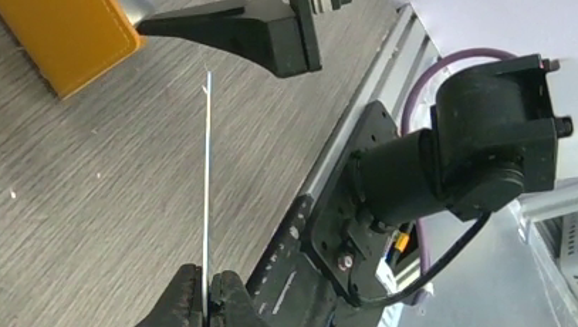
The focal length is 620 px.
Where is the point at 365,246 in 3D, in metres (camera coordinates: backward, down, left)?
(-0.455, 0.061, -0.054)

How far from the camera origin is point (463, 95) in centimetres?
41.4

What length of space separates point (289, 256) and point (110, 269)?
5.63 inches

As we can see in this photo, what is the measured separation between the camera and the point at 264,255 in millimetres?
389

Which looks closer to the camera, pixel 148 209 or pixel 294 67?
pixel 294 67

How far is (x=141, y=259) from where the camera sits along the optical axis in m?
0.30

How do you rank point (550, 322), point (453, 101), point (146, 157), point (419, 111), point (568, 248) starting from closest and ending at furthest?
point (146, 157) < point (453, 101) < point (419, 111) < point (550, 322) < point (568, 248)

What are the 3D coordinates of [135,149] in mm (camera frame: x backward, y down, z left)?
(-325, -7, 83)

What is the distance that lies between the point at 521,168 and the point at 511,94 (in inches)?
1.82

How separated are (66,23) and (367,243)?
27.8 centimetres

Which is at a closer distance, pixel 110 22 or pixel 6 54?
pixel 110 22

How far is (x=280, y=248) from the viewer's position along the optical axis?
39.6 centimetres

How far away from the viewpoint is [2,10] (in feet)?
0.89

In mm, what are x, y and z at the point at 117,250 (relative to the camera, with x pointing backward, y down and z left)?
(-293, 43, 85)

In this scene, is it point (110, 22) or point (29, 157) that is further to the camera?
point (29, 157)

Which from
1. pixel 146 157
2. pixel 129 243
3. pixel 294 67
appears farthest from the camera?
pixel 146 157

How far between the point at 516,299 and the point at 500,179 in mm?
349

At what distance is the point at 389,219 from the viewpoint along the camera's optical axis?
1.536ft

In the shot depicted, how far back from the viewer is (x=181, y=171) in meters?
0.35

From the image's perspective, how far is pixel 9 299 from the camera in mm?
240

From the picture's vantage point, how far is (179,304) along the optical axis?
10.9 cm

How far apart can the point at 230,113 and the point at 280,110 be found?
0.191ft

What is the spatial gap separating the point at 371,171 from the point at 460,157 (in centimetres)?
7.9
